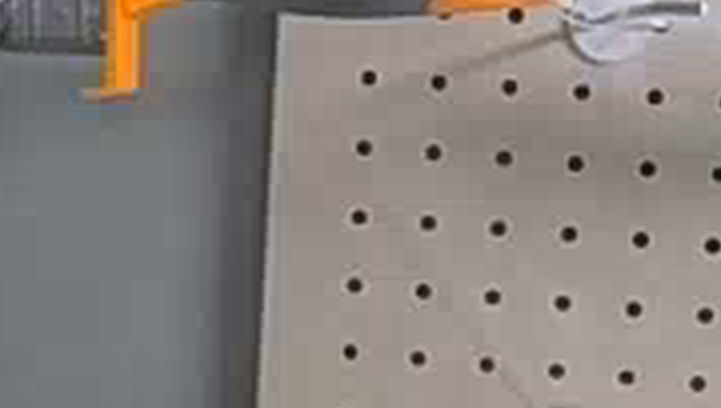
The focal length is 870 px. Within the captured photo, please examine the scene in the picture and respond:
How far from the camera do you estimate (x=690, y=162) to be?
0.35 meters

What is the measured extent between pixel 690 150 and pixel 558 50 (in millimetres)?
67

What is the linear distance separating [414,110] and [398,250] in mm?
59

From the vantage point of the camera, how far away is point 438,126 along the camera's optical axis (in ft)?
1.18

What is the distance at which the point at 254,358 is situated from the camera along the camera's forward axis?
410mm

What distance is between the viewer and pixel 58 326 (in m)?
0.42

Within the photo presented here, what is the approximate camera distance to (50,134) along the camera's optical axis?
41.0cm

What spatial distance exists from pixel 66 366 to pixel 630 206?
0.27m

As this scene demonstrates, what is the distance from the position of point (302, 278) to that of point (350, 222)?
32 millimetres

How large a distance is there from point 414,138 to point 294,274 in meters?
0.08

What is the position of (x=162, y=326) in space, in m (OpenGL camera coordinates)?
(-0.093, -0.058, -0.413)

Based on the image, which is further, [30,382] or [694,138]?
[30,382]

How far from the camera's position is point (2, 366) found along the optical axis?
424 millimetres

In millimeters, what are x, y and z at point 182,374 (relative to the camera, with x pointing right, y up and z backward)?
(-84, -81, -414)

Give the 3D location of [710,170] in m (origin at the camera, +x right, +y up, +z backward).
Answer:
(0.142, 0.014, -0.348)

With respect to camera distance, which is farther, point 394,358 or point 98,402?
point 98,402

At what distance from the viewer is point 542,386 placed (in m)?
0.36

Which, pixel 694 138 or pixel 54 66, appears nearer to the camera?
pixel 694 138

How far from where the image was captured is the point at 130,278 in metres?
0.41

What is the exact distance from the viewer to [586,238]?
1.168 ft

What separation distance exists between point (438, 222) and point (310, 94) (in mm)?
75
